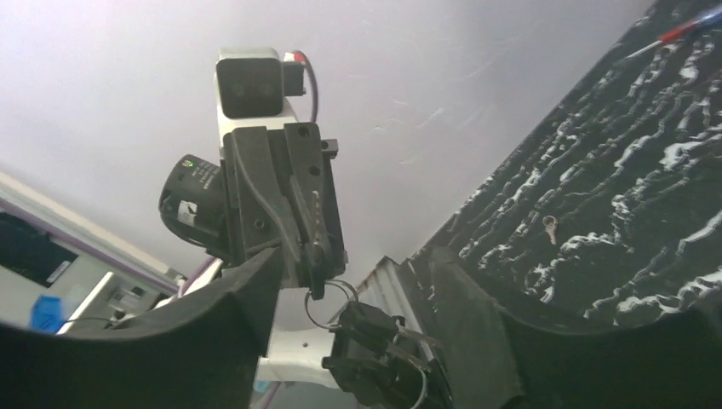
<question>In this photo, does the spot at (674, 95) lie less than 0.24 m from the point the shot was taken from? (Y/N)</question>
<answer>N</answer>
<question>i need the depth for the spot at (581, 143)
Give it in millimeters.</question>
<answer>roughly 547 mm</answer>
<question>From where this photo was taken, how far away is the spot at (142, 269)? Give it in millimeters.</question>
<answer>roughly 675 mm</answer>
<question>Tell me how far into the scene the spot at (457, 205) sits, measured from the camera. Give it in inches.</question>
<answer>roughly 27.7 in</answer>
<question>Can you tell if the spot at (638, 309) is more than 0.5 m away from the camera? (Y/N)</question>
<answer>N</answer>
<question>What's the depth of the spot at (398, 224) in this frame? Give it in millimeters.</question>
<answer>roughly 761 mm</answer>
